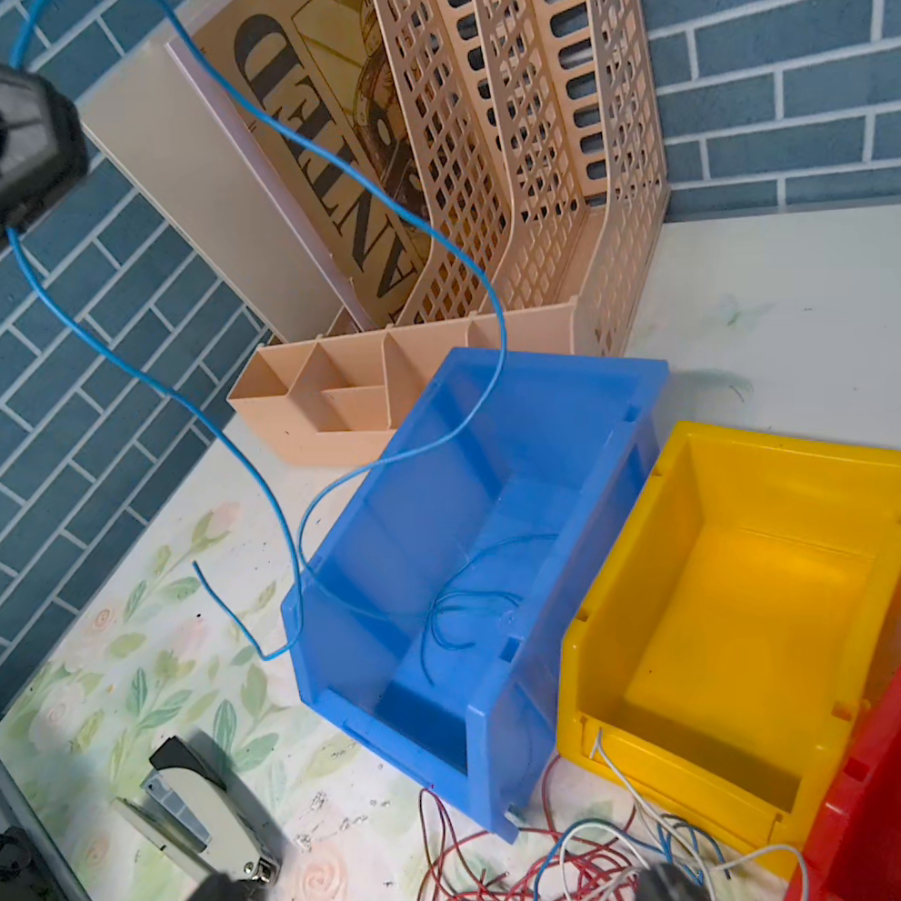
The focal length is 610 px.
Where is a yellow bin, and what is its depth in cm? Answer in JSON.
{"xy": [757, 577], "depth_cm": 35.9}
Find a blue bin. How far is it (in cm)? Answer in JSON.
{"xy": [460, 555], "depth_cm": 46.1}
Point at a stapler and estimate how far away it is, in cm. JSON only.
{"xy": [206, 838], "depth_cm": 40.8}
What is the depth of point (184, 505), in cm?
68.1
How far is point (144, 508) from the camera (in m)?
0.75
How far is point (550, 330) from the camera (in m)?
0.43
